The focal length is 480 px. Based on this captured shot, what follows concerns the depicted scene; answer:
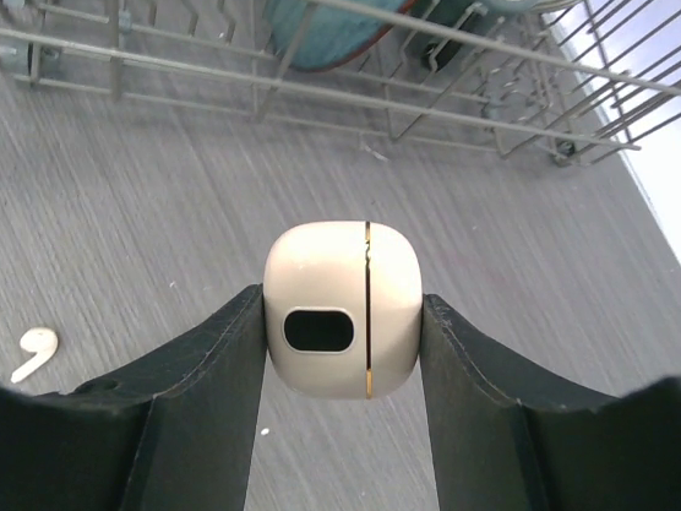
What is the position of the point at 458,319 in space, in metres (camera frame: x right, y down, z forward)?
(0.029, 0.016, 0.117)

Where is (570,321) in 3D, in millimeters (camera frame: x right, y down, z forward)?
(219, 63, 452)

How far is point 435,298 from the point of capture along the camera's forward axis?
13.6 cm

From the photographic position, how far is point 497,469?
6.6cm

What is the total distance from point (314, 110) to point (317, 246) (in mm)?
300

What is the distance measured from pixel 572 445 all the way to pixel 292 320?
0.088m

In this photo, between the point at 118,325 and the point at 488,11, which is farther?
the point at 488,11

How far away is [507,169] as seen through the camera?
475 mm

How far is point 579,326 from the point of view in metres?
0.455

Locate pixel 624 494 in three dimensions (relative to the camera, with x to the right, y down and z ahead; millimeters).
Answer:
(25, 21, 41)

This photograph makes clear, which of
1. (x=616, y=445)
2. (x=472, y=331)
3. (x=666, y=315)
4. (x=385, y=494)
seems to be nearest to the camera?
(x=616, y=445)

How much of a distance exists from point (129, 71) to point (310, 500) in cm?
32.3

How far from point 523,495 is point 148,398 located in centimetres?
5.1

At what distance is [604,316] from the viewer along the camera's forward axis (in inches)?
18.58

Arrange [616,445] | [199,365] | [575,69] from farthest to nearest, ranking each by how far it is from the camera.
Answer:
1. [575,69]
2. [199,365]
3. [616,445]

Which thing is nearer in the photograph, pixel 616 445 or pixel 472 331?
pixel 616 445

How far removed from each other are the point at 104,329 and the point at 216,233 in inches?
3.70

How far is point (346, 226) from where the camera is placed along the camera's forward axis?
13.2 centimetres

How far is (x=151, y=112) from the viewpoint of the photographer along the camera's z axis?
345 mm

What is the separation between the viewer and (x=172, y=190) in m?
0.335

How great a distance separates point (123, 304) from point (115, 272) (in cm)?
2.1

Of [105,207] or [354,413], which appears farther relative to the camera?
[354,413]

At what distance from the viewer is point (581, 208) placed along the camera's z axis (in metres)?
0.504
